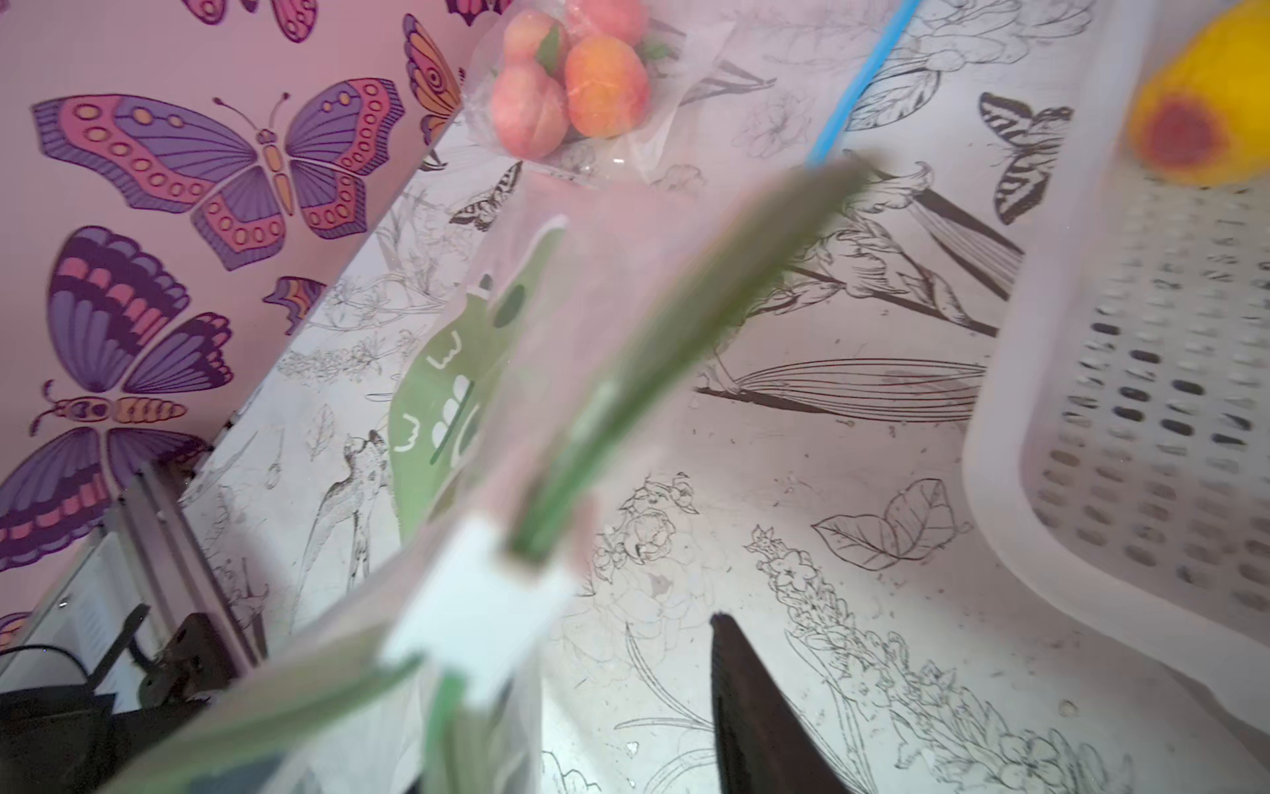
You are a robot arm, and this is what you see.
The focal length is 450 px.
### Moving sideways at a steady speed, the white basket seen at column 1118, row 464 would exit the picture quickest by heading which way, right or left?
Right

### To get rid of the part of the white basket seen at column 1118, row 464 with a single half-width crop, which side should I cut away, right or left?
Right

